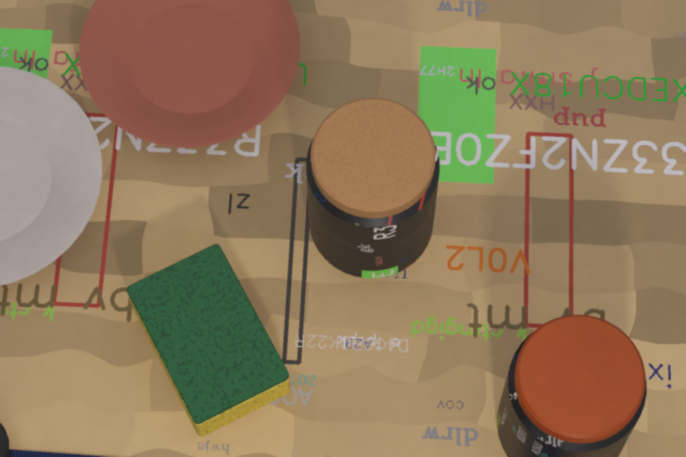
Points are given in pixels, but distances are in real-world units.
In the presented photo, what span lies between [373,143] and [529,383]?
0.189m

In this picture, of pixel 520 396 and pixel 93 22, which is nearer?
pixel 520 396

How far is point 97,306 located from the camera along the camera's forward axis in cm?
127.4

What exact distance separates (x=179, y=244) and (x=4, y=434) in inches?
7.17

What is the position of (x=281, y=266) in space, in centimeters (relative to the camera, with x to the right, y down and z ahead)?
(-4.3, 2.7, 128.5)

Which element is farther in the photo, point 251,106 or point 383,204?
point 251,106

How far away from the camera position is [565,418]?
1120 millimetres

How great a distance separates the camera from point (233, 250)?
1290mm

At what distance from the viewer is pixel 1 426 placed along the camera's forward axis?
1230 millimetres

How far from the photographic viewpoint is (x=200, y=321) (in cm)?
122.9

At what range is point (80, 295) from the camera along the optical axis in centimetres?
127.7

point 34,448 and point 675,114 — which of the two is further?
point 675,114

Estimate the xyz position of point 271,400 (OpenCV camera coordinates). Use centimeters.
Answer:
(-4.9, 11.9, 124.3)

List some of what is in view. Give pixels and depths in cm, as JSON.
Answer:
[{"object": "sponge", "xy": [209, 340], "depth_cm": 122.4}, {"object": "plate", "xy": [189, 66], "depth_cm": 134.0}]

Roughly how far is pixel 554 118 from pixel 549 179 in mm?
49

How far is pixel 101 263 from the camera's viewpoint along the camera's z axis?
50.65 inches

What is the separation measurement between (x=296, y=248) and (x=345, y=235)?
89 millimetres

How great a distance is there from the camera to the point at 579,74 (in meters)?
1.341
